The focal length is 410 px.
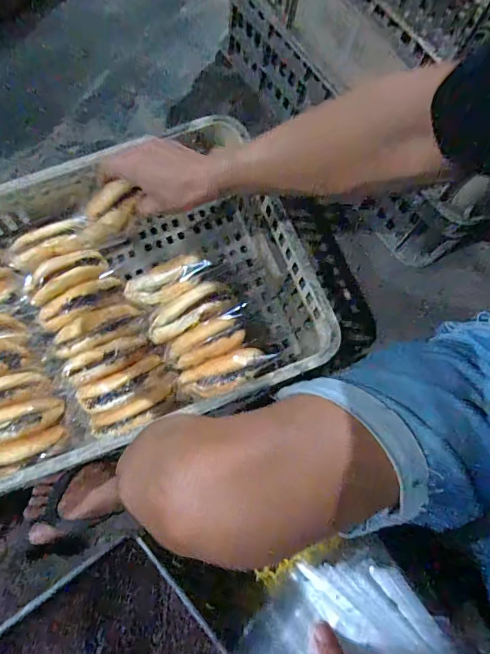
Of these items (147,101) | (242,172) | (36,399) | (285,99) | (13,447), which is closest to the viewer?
(242,172)

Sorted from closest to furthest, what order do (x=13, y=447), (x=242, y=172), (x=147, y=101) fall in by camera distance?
(x=242, y=172) → (x=13, y=447) → (x=147, y=101)

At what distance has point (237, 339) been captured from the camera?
61.9 centimetres

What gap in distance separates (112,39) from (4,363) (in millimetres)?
530

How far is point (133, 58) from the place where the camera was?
0.723 metres

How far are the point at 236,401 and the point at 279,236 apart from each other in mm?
253

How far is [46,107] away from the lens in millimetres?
741

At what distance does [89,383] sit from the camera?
1.892 feet

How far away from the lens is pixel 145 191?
483 millimetres

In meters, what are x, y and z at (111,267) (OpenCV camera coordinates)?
(-0.230, -0.098, 0.702)

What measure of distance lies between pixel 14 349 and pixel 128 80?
495 millimetres

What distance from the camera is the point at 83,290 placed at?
63.5 centimetres

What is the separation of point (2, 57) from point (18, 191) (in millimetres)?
227

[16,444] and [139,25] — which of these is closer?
[16,444]

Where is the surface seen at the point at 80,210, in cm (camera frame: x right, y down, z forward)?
(-27.2, -18.7, 68.1)

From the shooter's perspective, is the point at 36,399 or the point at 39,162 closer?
the point at 36,399

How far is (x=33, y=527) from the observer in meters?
0.539

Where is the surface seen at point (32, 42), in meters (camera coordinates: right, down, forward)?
(-0.326, -0.424, 0.658)

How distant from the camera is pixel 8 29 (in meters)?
0.636

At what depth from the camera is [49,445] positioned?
55.9 cm

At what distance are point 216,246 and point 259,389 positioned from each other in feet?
1.056

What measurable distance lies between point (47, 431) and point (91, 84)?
0.586 metres
